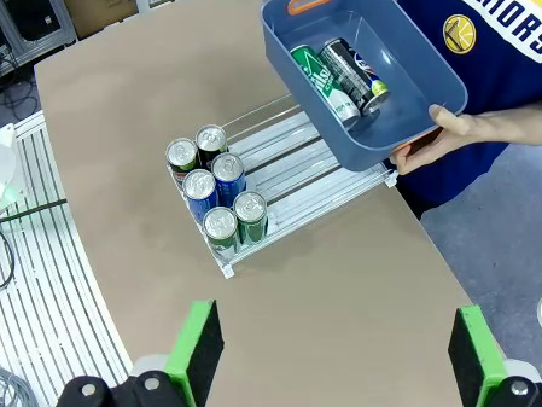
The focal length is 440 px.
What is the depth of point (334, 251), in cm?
79.1
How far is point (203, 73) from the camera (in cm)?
91.1
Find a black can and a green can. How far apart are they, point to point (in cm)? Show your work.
Black can: at (360, 82), depth ≈ 58.8 cm
Green can: at (250, 207), depth ≈ 65.7 cm
Offset in the image plane ≈ 23.9 cm
Depth offset = 65.7 - 58.8 = 6.9 cm
Distance = √(offset in the image plane² + depth offset²) = √(23.9² + 6.9²) = 24.9 cm
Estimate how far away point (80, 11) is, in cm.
176.3
